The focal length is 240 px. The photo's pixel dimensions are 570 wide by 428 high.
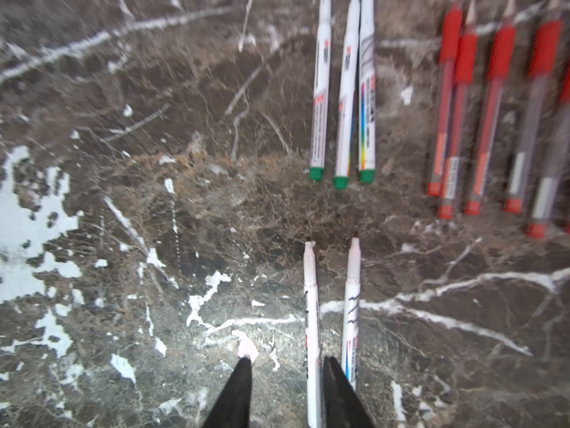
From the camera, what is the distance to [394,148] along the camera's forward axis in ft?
0.557

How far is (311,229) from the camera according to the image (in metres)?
0.178

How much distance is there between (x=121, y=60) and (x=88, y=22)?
0.044 metres

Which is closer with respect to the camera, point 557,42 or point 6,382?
point 557,42

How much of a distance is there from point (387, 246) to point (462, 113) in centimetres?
9.5

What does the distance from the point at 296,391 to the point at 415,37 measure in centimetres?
25.4

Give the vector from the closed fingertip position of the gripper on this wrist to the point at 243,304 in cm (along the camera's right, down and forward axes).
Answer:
(-3.1, 1.5, 9.0)

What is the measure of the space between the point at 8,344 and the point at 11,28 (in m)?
0.261

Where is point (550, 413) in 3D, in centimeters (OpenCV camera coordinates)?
(17.5, 12.3, 15.7)

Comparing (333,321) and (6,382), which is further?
(6,382)

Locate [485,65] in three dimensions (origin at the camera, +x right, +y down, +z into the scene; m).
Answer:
(0.136, -0.094, 0.162)

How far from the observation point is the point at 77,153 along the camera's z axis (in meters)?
0.203

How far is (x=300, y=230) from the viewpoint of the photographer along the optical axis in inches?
7.04

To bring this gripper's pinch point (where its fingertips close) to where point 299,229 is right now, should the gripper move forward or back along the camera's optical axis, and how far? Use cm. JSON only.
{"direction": "forward", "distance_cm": 8.5}

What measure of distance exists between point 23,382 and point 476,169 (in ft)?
1.300

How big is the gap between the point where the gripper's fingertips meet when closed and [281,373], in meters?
0.106

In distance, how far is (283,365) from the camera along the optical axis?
0.180 meters

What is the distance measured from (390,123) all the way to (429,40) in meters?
0.059

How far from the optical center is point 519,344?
16.0cm

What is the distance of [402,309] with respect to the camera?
0.170 metres

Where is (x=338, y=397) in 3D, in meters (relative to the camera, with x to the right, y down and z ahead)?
(0.017, 0.054, 0.075)

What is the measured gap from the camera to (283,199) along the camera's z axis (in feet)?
0.592

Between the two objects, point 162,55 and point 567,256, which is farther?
point 162,55

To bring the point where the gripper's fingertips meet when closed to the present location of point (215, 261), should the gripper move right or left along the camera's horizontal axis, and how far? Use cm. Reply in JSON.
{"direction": "left", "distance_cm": 5.3}

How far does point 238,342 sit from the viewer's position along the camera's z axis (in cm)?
18.5
